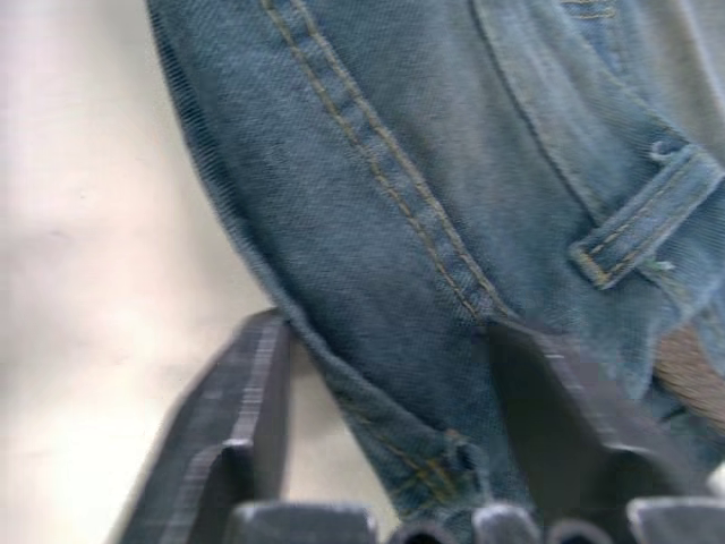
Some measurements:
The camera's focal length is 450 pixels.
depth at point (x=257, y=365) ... 7.2 centimetres
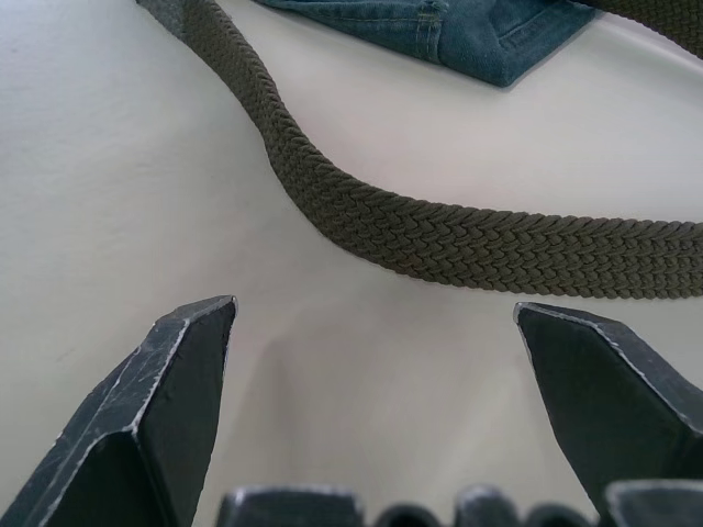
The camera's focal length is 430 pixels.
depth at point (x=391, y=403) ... 11.3 centimetres
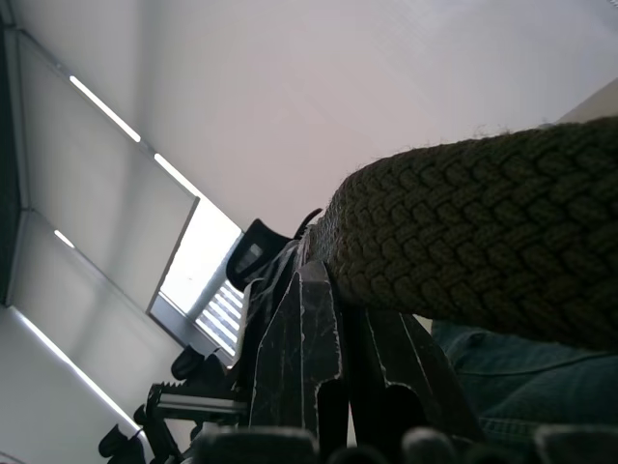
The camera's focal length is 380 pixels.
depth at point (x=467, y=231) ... 5.9 centimetres
